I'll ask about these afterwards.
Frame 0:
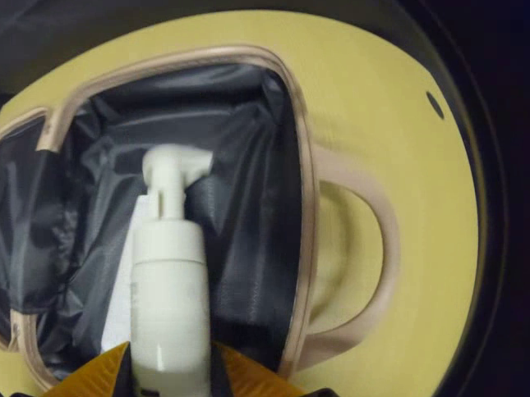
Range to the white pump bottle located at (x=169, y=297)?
10.7 centimeters
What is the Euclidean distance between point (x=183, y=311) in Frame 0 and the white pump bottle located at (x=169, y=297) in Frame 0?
1.0 centimeters
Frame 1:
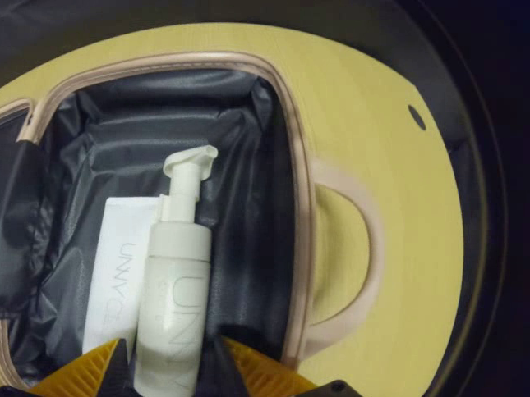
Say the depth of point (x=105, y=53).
25.1 centimeters
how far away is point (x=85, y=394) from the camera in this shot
5.5 centimeters
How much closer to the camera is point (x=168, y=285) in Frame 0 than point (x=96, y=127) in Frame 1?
10.9 centimeters
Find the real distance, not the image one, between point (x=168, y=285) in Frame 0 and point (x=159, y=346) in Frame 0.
3.2 centimeters
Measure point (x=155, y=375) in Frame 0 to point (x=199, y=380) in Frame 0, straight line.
2.2 centimeters
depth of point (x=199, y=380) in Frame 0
9.4 centimeters
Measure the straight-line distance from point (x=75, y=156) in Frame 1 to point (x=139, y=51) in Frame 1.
16.3 centimeters
